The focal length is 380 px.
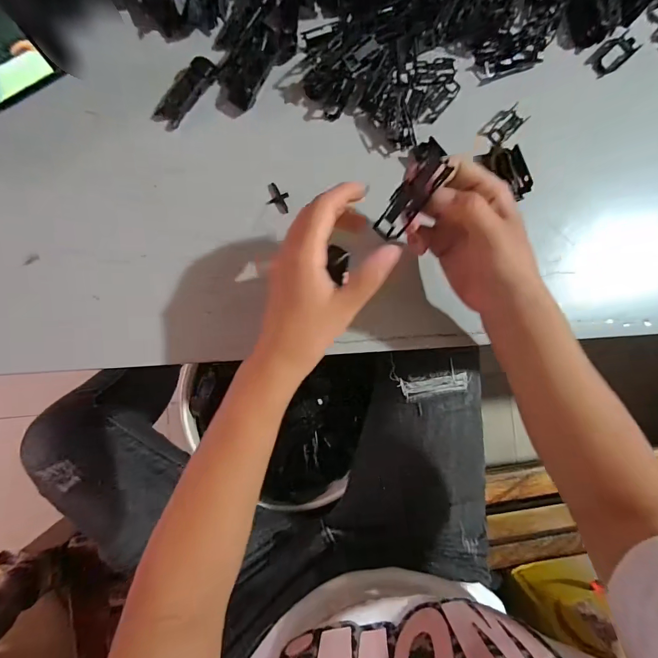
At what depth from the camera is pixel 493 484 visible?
61.3 cm

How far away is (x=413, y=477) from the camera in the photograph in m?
0.434

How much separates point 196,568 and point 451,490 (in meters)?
0.300

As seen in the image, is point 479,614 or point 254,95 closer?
point 479,614

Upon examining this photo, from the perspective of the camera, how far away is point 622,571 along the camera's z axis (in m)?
0.245

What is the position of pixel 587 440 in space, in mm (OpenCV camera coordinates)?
(200, 87, 288)

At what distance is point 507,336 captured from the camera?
293mm

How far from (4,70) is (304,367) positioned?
329 mm

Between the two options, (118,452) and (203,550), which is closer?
(203,550)

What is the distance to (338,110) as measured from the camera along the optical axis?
0.348 metres

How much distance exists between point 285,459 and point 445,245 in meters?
0.366

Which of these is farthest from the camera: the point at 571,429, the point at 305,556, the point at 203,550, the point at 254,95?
the point at 305,556

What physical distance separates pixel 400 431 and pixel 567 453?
182 millimetres

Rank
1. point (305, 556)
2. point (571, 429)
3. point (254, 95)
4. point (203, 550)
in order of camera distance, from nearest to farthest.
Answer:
1. point (203, 550)
2. point (571, 429)
3. point (254, 95)
4. point (305, 556)

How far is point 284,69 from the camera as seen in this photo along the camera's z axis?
13.53 inches

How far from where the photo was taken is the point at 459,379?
45.6 cm

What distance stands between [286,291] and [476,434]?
13.92 inches

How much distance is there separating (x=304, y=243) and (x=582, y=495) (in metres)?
0.297

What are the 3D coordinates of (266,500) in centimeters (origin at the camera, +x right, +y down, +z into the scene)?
(-8.4, 23.2, 51.4)

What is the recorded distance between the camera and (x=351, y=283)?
0.255 meters

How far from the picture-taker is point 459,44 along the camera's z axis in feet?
1.205

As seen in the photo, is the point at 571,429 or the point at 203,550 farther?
the point at 571,429

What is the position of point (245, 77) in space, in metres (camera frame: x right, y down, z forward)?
(-0.072, -0.216, 0.329)
